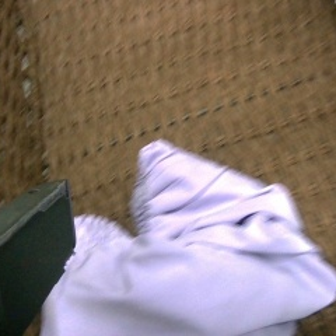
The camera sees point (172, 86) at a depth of 226 mm.
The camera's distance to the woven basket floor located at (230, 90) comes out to 220 mm.
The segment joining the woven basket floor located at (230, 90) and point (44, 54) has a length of 150 mm.
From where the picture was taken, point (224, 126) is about 214 mm away.
